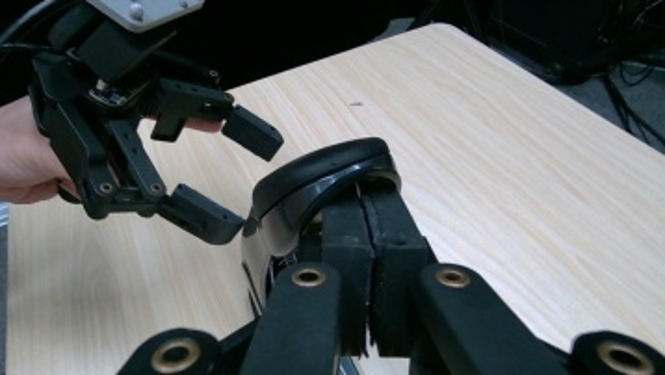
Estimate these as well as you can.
Which of the spot at [335, 303] and the spot at [485, 158] is at the front, depth-wise? Tell me briefly.
Going with the spot at [335, 303].
Which of the spot at [483, 333] and the spot at [465, 116] is at the front, depth-wise? Tell me briefly.
Going with the spot at [483, 333].
Which of the spot at [273, 97] and the spot at [534, 273] is at the front, depth-wise? Tell me briefly.
Going with the spot at [534, 273].
Find the depth of the spot at [567, 112]. Tell me briefly.
Looks like 46.0 cm.
If I drew a straight line from the spot at [273, 97] to the spot at [485, 158], how long would it be? Tell me briefly.
It comes to 25.5 cm.
Distance, the spot at [465, 116] to the spot at [483, 333]? Tell me briefly.
approx 43.4 cm
how far away is the spot at [534, 273] from the spot at [567, 112]
Tell me briefly.
approx 22.8 cm
